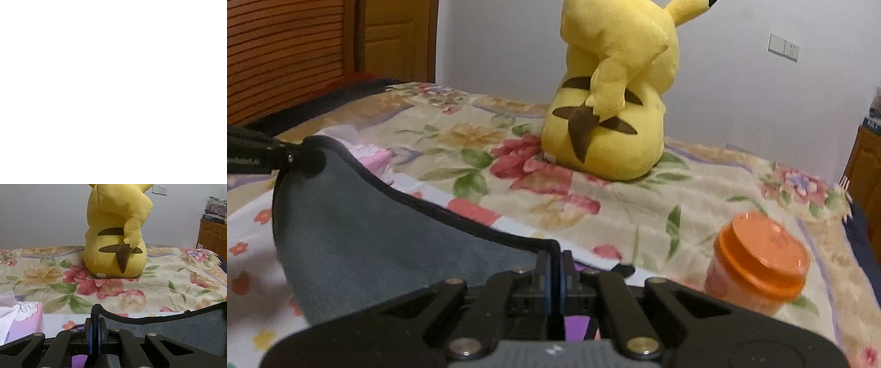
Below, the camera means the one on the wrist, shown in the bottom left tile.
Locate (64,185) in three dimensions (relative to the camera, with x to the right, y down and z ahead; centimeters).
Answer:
(-41.8, -81.4, 129.7)

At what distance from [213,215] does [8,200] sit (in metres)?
2.093

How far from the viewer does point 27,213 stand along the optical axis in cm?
132.3

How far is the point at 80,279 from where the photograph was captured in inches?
22.24

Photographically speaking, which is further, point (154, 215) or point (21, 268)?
point (154, 215)

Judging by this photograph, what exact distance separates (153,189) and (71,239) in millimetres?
965

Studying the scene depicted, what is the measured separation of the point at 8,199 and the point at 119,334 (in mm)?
1647

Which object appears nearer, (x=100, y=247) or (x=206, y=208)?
(x=100, y=247)

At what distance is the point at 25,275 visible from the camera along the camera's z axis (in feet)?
1.793

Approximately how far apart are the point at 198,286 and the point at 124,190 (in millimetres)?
457

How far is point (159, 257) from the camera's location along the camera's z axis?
842 mm

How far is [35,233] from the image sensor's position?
4.657ft

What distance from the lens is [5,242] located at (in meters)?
1.377

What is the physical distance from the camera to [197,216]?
1.695 meters

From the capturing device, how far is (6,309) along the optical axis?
242 mm

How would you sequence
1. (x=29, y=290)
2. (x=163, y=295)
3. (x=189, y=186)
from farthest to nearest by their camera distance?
(x=189, y=186) → (x=163, y=295) → (x=29, y=290)

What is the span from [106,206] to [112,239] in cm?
11.4

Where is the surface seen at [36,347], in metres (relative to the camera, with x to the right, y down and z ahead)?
(-0.039, 0.037, 0.073)

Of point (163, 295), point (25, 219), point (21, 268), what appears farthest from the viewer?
point (25, 219)

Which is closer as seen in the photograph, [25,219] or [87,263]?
[87,263]

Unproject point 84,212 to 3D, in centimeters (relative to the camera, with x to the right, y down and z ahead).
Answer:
(-25.4, -59.1, 144.5)

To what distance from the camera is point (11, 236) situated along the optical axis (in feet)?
4.494

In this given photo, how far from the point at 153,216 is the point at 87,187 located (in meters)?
0.715
